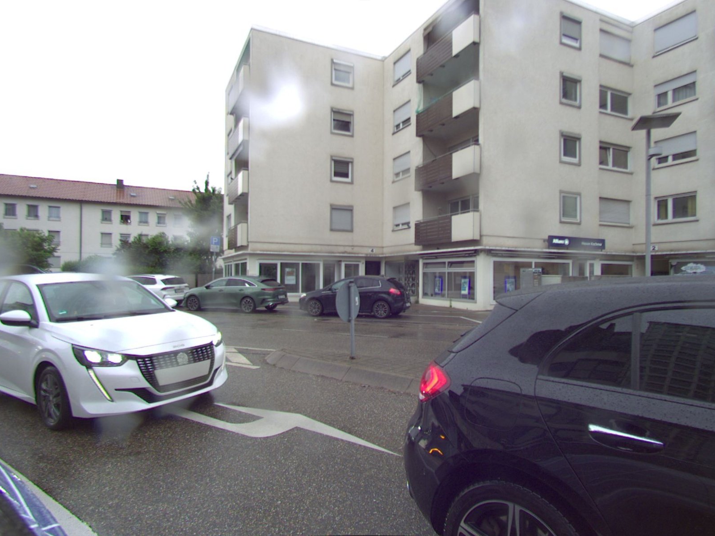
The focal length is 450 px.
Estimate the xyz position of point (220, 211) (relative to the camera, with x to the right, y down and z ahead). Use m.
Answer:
(-11.31, -4.50, 37.04)

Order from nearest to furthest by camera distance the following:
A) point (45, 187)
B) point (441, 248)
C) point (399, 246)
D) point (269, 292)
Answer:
1. point (269, 292)
2. point (441, 248)
3. point (399, 246)
4. point (45, 187)

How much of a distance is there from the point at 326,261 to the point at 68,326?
21121 millimetres

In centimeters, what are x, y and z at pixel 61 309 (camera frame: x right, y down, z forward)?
(-308, 42, 473)

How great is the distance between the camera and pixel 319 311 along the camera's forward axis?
16.3m

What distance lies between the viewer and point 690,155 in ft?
82.1

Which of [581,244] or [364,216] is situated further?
[364,216]

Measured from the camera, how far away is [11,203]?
156 feet

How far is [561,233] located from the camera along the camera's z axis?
67.7ft

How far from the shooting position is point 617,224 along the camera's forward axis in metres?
22.6

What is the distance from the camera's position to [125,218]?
5634 cm

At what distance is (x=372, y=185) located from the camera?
2677cm

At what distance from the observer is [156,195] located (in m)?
56.8

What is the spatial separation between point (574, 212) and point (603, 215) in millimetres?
2299

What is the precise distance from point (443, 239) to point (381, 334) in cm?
1042

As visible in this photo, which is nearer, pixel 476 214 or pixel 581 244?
pixel 476 214

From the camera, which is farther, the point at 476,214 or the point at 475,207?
the point at 475,207

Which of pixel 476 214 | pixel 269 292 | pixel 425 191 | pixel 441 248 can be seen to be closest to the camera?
pixel 269 292

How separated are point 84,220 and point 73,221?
3.71 ft

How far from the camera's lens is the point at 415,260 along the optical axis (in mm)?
24010

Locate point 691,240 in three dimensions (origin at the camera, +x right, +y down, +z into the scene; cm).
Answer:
(1556, -121, 2039)

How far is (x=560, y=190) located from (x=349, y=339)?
15.2 metres

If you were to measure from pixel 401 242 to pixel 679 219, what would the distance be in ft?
44.4
